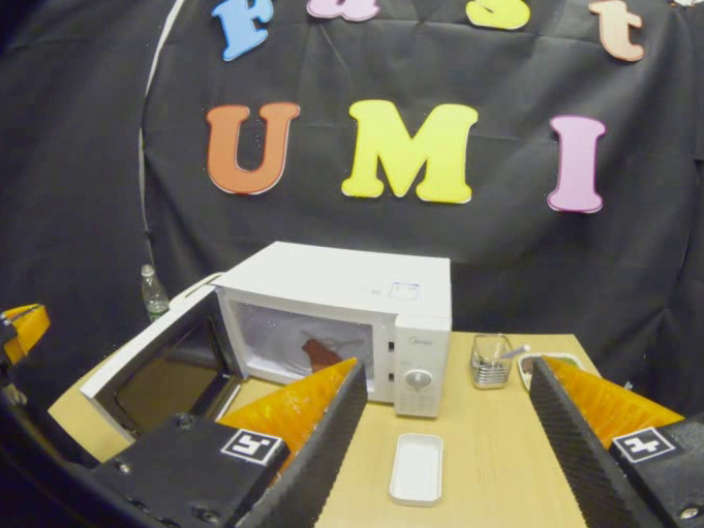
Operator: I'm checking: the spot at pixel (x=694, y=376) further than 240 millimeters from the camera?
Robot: yes
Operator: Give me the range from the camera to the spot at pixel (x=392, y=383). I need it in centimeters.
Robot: 51.9
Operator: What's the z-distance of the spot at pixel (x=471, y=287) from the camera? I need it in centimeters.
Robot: 88.8
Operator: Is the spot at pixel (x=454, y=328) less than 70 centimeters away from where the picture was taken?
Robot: no
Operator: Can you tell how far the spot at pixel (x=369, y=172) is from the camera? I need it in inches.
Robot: 34.6
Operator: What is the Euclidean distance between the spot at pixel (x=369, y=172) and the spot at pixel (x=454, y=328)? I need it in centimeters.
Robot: 57.1
